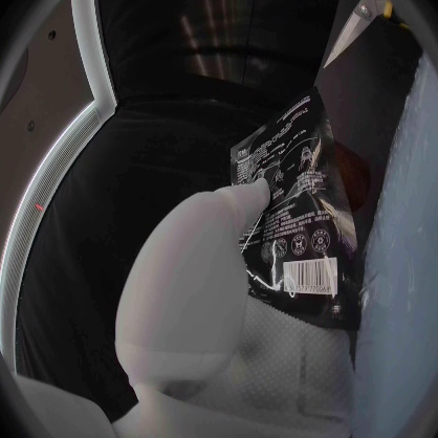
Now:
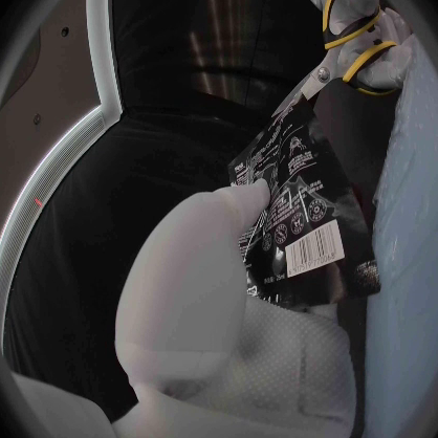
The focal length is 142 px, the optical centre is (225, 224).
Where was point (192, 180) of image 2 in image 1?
[192, 165]
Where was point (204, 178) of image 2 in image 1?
[205, 162]
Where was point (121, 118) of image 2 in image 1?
[116, 111]
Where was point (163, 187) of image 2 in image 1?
[164, 174]
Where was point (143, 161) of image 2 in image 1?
[141, 151]
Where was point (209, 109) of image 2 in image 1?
[205, 91]
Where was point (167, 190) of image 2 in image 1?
[167, 177]
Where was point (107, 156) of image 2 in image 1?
[104, 151]
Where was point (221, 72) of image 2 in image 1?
[216, 53]
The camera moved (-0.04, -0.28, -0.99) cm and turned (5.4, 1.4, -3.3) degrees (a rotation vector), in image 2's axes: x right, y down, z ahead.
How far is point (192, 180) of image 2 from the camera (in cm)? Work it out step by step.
Match in image 1: (192, 165)
Lens distortion: too large to triangulate
Depth by eye ≈ 77.6 cm
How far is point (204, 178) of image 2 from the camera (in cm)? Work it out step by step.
Match in image 1: (205, 162)
Lens distortion: too large to triangulate
Depth by eye ≈ 79.3 cm
